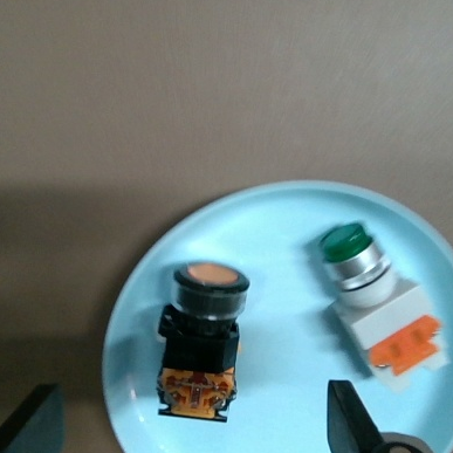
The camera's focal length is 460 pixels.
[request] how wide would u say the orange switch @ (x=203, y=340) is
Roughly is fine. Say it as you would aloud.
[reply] three centimetres
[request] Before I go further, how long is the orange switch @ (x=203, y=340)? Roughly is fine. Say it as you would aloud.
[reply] seven centimetres
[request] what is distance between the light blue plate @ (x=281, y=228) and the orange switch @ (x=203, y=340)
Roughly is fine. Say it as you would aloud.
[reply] six centimetres
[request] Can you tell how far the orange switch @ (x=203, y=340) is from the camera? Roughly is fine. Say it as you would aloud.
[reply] twenty centimetres
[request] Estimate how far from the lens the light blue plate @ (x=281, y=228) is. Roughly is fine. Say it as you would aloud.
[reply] twenty-two centimetres
